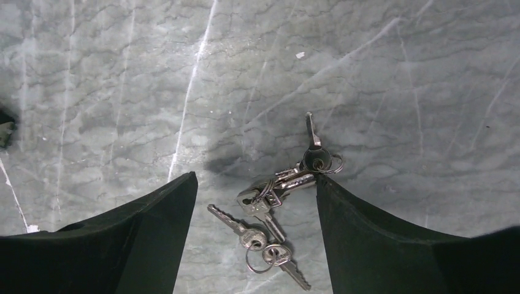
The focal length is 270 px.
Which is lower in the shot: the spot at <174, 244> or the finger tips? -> the spot at <174, 244>
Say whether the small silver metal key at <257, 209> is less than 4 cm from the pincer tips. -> yes
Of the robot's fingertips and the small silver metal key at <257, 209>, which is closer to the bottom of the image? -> the small silver metal key at <257, 209>
